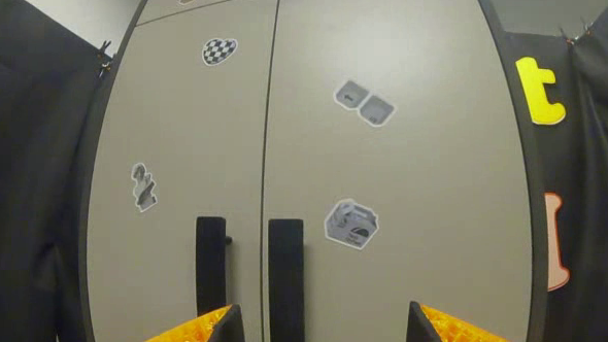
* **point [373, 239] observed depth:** 0.280 metres
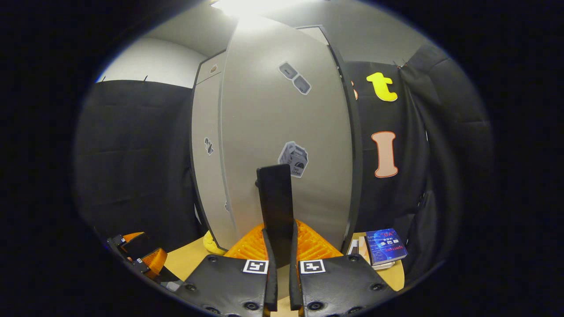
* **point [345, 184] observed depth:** 0.279 metres
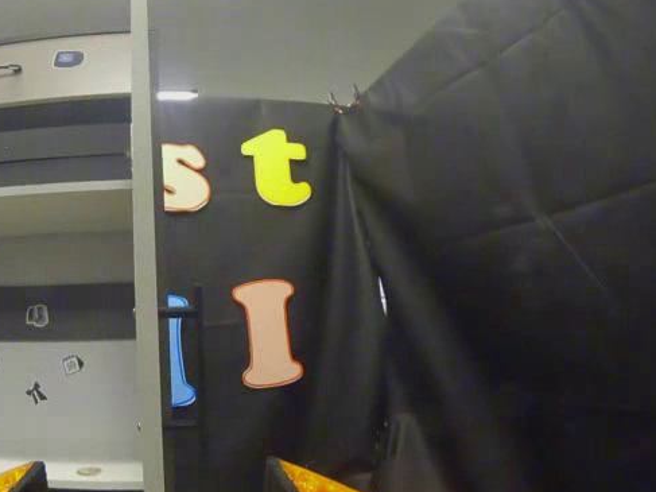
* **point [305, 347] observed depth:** 1.141 metres
